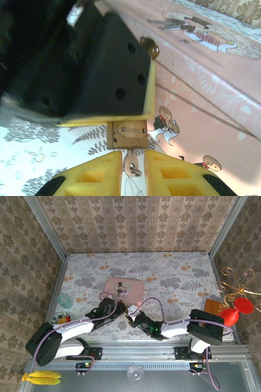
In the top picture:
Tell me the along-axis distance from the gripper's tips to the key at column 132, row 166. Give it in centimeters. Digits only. 0.9
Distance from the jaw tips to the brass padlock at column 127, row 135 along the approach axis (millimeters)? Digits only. 10
